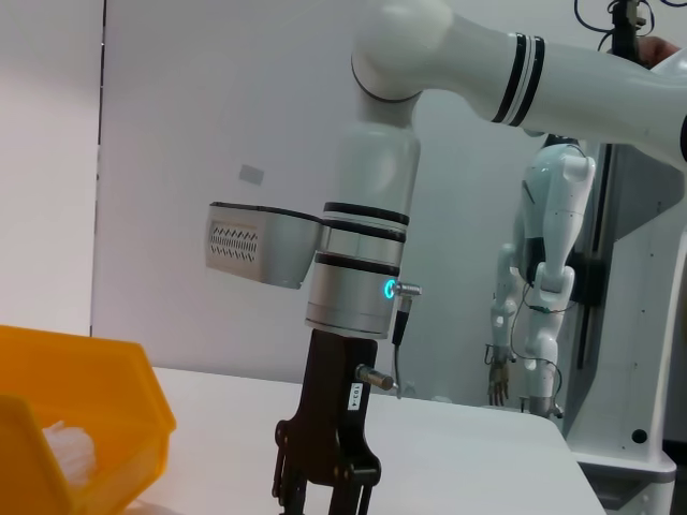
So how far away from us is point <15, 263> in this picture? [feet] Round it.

2

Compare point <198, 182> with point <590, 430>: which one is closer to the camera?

point <198, 182>

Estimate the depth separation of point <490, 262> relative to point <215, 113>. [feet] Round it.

6

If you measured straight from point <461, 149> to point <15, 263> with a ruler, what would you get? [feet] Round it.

7

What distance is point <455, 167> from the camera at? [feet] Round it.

8

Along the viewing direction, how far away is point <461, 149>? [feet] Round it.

8

